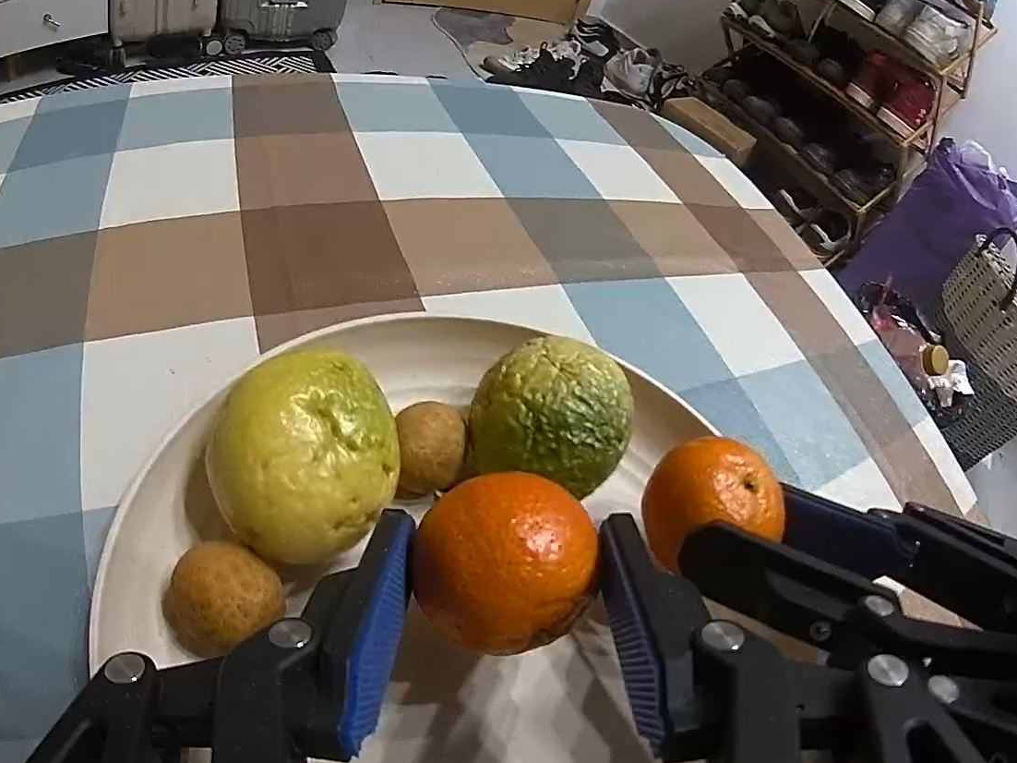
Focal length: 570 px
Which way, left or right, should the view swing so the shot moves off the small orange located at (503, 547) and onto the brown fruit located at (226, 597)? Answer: left
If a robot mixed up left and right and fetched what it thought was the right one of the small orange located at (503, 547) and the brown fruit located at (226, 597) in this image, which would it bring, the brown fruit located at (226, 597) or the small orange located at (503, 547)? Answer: the brown fruit
